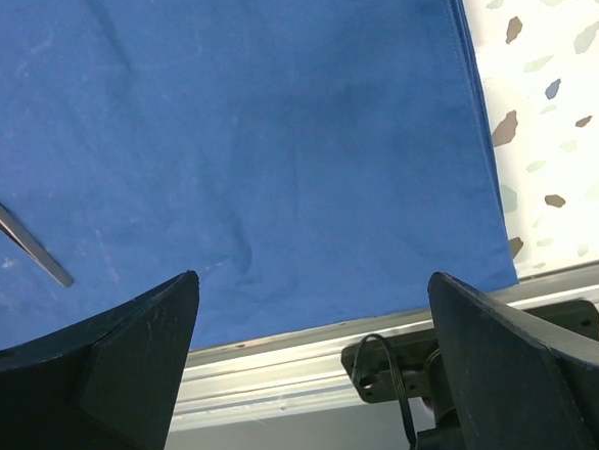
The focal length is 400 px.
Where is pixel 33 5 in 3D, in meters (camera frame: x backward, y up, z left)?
(-0.231, 0.122, 0.148)

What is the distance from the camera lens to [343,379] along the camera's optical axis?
0.37 meters

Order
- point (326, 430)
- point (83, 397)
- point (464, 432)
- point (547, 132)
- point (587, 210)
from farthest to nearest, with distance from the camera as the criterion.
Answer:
point (326, 430)
point (587, 210)
point (547, 132)
point (464, 432)
point (83, 397)

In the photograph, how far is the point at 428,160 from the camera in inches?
9.21

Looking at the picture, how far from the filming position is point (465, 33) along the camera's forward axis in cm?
19.8

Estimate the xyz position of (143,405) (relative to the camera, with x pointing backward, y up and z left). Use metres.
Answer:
(-0.103, -0.046, 0.040)

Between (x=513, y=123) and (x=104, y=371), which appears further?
(x=513, y=123)

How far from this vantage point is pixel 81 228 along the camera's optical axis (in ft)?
1.02

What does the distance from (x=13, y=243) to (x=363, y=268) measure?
0.28 metres

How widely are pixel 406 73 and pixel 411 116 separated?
0.076 feet

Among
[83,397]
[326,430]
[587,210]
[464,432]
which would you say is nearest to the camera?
[83,397]

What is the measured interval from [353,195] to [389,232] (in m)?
0.04

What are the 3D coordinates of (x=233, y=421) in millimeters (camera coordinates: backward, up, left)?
(-434, -214, 72)

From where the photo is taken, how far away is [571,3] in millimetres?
195

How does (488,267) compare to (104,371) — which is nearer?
(104,371)

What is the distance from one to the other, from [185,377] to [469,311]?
0.36 m

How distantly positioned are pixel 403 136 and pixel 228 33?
0.371ft

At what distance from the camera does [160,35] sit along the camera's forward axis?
0.750 ft

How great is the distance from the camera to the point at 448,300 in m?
0.13

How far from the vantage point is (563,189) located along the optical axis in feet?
0.80

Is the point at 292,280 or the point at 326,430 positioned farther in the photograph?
the point at 326,430

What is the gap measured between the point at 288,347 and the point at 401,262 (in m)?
0.14

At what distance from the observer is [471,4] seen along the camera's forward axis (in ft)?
0.66
